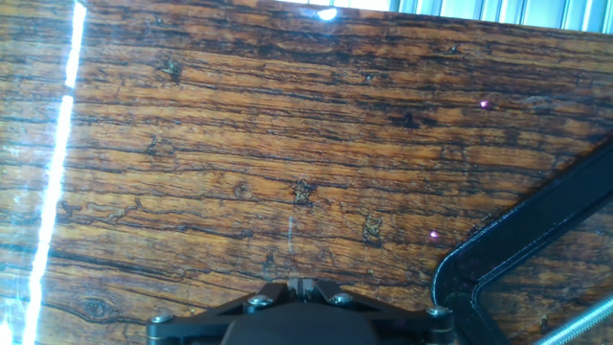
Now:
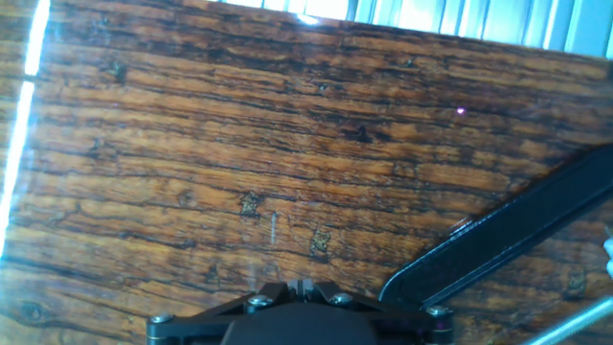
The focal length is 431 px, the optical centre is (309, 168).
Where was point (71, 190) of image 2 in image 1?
[130, 186]
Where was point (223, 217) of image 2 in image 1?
[277, 206]
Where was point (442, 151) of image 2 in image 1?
[489, 134]
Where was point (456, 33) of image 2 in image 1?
[497, 19]
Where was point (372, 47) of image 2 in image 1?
[416, 36]
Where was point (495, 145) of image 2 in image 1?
[539, 125]
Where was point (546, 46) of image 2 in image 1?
[585, 28]
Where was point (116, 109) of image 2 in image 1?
[172, 107]
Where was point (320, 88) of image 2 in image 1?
[367, 78]
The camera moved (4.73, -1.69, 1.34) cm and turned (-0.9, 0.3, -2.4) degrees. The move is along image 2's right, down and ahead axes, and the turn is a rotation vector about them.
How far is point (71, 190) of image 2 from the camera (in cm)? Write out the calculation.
In image 1: (130, 186)
Lens distortion: small
With the camera's turn undone = (130, 186) rotated by (0.9, -0.3, 2.4) degrees = (127, 172)
Parallax in x = 127 − 71 = 56 px
Pixels from centre = 127 − 309 = -182 px
Depth = (focal length × move right − pixels from centre × move ahead) ÷ parallax = (431 × 4.73 − (-182) × 1.34) ÷ 56 = (2038.63 − (-243.88)) ÷ 56 = 2282.51 ÷ 56 = 40.8 cm
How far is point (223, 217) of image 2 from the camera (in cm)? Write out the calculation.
In image 1: (277, 206)
Lens distortion: small
With the camera's turn undone = (277, 206) rotated by (0.9, -0.3, 2.4) degrees = (273, 198)
Parallax in x = 273 − 223 = 50 px
Pixels from centre = 273 − 309 = -36 px
Depth = (focal length × move right − pixels from centre × move ahead) ÷ parallax = (431 × 4.73 − (-36) × 1.34) ÷ 50 = (2038.63 − (-48.24)) ÷ 50 = 2086.87 ÷ 50 = 41.7 cm
